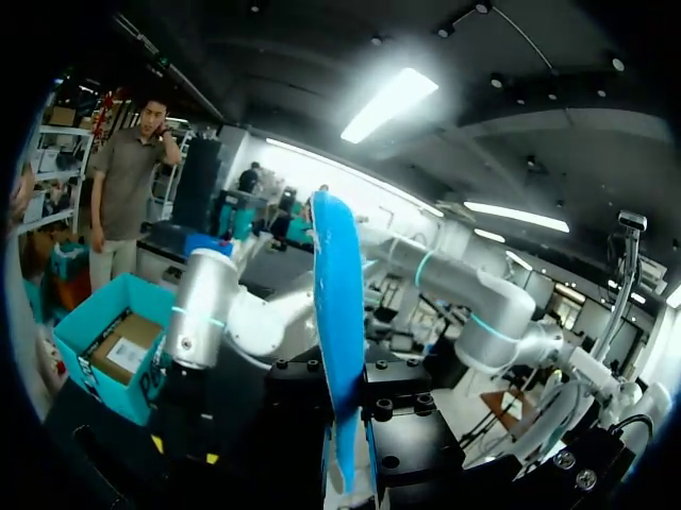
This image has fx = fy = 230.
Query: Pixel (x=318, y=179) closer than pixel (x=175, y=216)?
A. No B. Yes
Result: A
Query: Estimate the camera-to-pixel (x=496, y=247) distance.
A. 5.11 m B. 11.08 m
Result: A
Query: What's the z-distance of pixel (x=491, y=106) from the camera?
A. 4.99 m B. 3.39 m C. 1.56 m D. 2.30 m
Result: C
